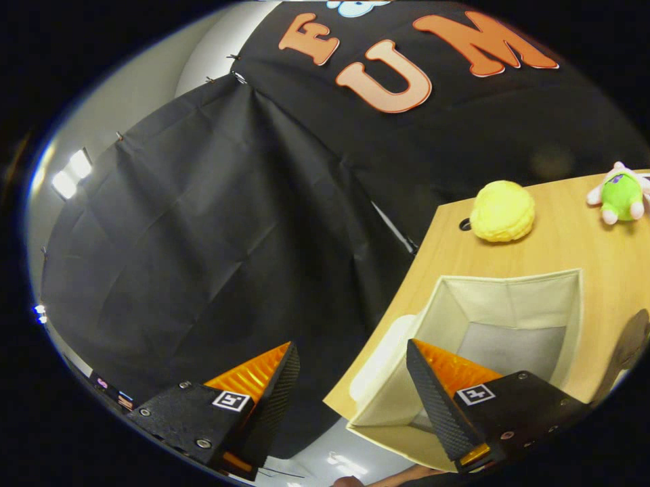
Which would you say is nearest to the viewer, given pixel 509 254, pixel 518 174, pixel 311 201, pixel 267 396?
pixel 267 396

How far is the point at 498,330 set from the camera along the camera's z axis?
0.28m

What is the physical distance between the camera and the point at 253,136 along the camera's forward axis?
0.81 metres

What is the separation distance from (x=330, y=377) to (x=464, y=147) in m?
1.18

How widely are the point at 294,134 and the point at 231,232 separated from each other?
53.3 centimetres

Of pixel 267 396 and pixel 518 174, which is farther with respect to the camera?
pixel 518 174

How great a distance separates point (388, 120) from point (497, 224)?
1.847 ft

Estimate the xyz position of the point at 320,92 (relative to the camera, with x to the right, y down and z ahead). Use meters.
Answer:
(-0.041, -0.695, 0.690)

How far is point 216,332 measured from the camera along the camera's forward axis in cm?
70.2

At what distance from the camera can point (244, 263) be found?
775 millimetres

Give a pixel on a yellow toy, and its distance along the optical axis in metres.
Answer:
(502, 211), 0.368 metres

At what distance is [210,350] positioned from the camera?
67.9cm

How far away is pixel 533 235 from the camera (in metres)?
0.35

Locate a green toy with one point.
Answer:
[620, 196]

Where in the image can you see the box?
[505,298]

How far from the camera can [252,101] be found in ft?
2.65

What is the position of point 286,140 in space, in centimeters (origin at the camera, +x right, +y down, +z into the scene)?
(-18.0, -51.3, 86.0)

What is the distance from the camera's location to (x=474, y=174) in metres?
0.61

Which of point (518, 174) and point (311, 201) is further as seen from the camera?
point (311, 201)

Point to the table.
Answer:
[594,236]

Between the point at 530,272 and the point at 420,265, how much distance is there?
1.139 feet
